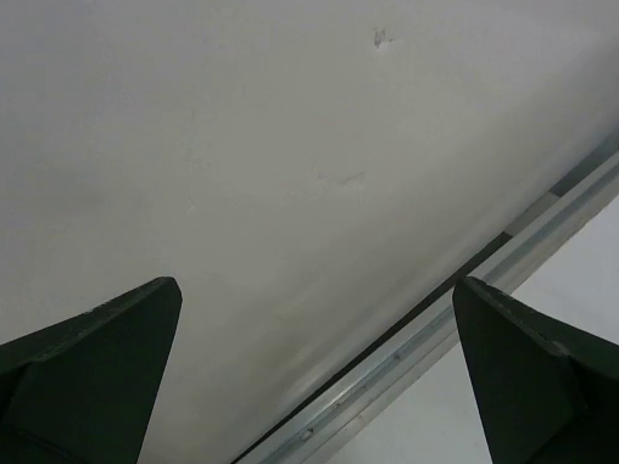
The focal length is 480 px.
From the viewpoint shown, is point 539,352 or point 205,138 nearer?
point 539,352

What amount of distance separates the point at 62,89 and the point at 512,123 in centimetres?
28.0

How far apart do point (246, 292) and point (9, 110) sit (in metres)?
0.13

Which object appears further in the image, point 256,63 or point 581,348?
point 256,63

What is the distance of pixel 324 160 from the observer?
22.0cm

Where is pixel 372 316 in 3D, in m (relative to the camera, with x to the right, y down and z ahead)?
(0.043, 0.057, 0.320)

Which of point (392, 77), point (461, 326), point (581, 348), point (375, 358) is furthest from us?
point (375, 358)

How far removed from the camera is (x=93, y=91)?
14.2cm

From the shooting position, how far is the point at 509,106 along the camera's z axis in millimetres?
305

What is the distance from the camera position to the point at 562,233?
0.34 metres

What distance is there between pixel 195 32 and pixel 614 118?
0.44m

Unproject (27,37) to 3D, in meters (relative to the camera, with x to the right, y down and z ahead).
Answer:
(-0.073, -0.051, 0.125)

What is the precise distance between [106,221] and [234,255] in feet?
0.20

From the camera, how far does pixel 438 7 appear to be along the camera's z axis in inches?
8.57

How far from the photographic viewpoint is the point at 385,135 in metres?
0.24

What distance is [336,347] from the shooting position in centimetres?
31.1

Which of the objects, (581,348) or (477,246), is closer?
(581,348)

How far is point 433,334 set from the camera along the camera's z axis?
0.31m

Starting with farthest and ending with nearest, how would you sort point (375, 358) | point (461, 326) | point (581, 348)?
point (375, 358) > point (461, 326) > point (581, 348)

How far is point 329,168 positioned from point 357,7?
70mm

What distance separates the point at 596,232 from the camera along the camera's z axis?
33.5 centimetres

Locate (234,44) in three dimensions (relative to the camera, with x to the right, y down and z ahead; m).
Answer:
(-0.025, -0.064, 0.163)

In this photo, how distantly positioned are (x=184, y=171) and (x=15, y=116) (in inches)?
2.22
